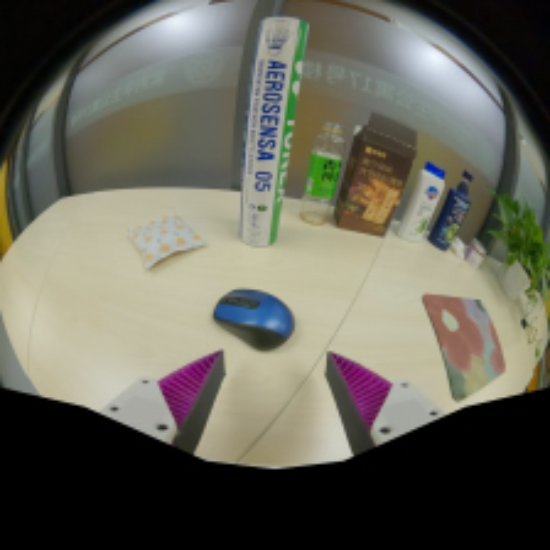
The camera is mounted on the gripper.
Would a 20 millimetres gap between the fingers be too small for the small blue mouse?
[1] No
[2] Yes
-> 2
Okay, so there's the dark blue bottle. Is the small blue mouse farther from the camera than that, or closer?
[1] closer
[2] farther
-> 1
Keeping the small blue mouse where it is, which way must the dark blue bottle be moved to reach it, right or left?
[1] right
[2] left
-> 2
camera-relative depth of the brown box @ (381, 158) versus the small blue mouse: farther or closer?
[1] farther
[2] closer
-> 1
Horizontally in the photo, is the path from the small blue mouse to the brown box @ (381, 158) to the right or to the left?
[1] right
[2] left
-> 1
On screen, must the small blue mouse move down or up to reach the dark blue bottle?
[1] down
[2] up
-> 2
